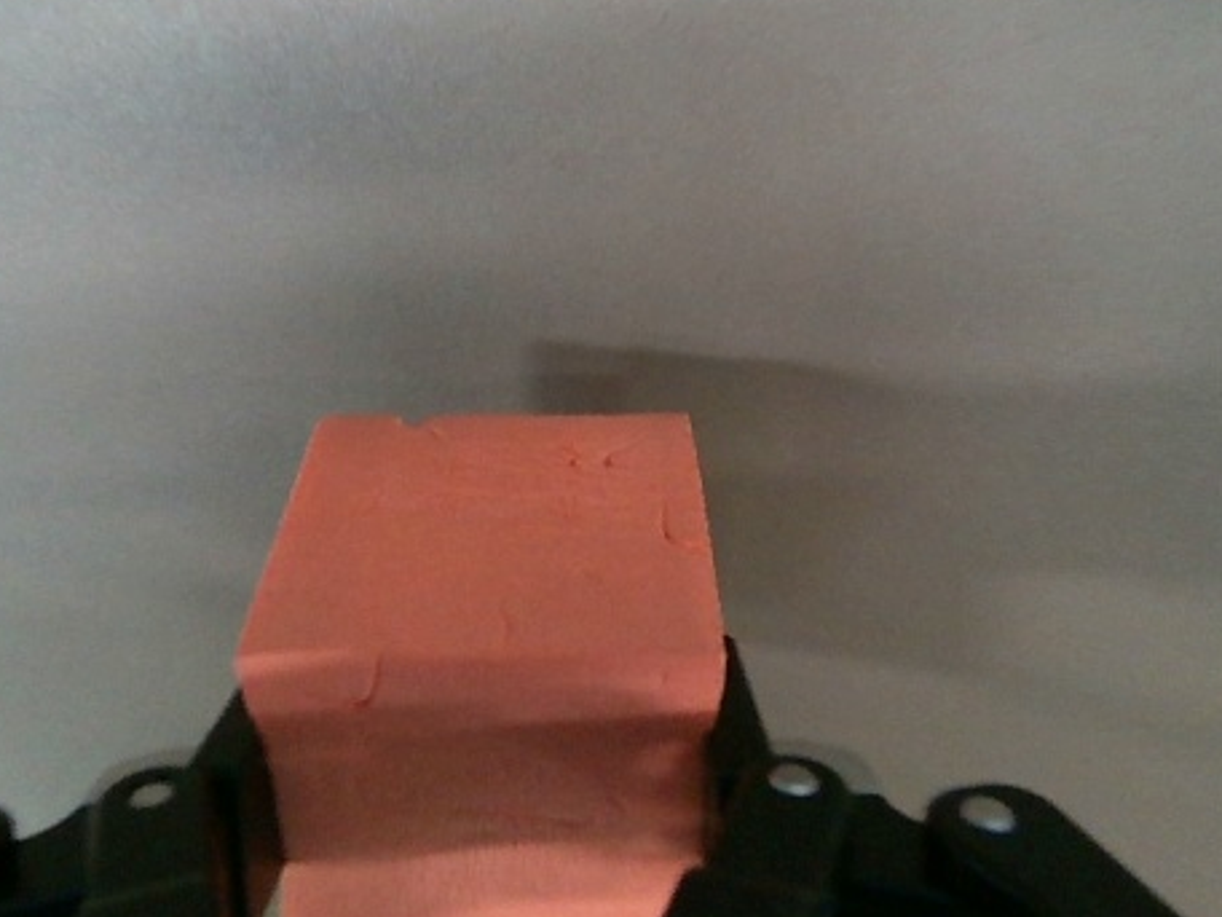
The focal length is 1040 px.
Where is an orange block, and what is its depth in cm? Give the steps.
Pixel: (483, 658)
Edges: (239, 681), (722, 681)
Apparent size = 722 − 239 = 483 px
Real size ≈ 6.3 cm
Depth = focal length × real size ÷ apparent size = 1040 × 6.3 ÷ 483 = 13.6 cm
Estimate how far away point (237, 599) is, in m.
0.262
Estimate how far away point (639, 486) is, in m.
0.165
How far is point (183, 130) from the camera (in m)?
0.218
